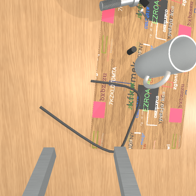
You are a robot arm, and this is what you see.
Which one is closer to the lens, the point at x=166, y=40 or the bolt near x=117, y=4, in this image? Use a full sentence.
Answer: Depth-wise, of the point at x=166, y=40 and the bolt near x=117, y=4, the nearer is the bolt near x=117, y=4.
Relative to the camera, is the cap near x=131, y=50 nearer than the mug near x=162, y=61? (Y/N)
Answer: N
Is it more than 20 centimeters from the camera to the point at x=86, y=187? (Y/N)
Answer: Y
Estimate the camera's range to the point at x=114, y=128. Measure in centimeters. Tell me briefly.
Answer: The point at x=114, y=128 is at a depth of 33.4 centimeters.
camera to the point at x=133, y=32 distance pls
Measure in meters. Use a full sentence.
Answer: Looking through the camera, the point at x=133, y=32 is about 0.340 meters away.
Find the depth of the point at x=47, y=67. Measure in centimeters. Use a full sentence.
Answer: The distance between the lens and the point at x=47, y=67 is 28.2 centimeters.
